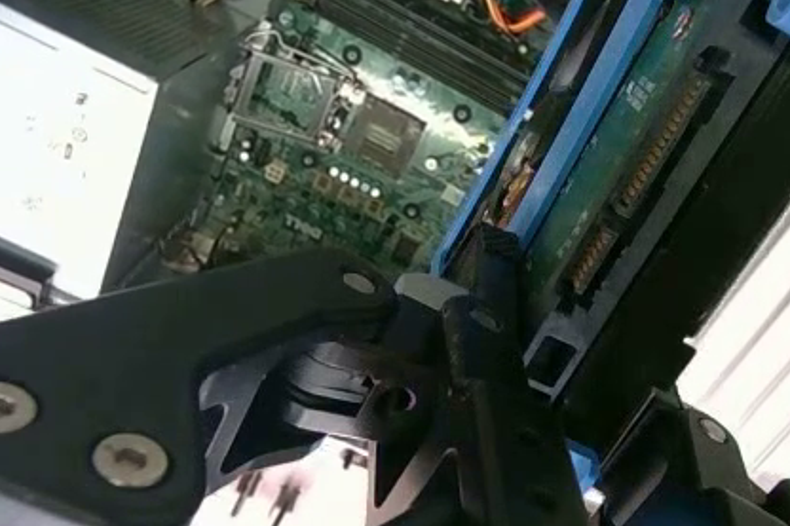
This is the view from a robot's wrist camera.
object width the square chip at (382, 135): 4.2 cm
